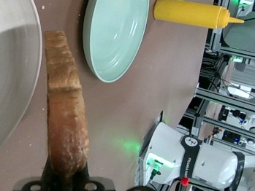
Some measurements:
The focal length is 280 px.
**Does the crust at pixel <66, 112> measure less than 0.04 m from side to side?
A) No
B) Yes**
B

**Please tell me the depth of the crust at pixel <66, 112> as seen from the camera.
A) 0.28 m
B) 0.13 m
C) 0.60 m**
B

